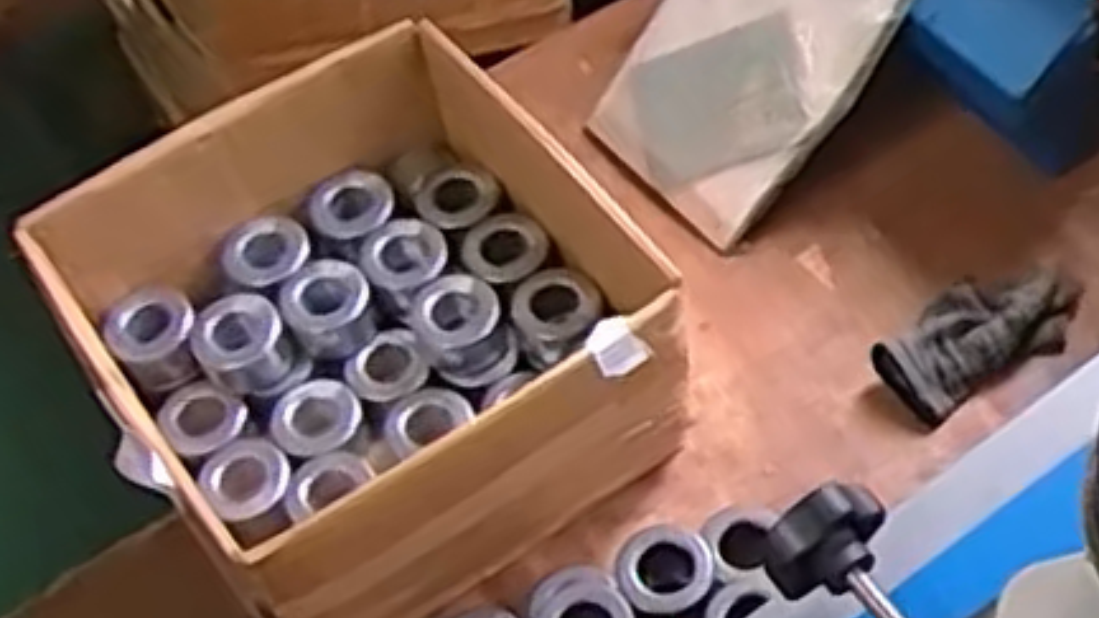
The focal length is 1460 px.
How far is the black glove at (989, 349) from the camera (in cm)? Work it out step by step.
Edge pixels: (888, 388), (1071, 280)
Physical size ~ 15.3 cm
Size in pixels = sqrt((1071 - 888)**2 + (388 - 280)**2) = 212 px
Depth = focal length * physical size / size in pixels = 1460 * 15.3 / 212 = 105.4 cm
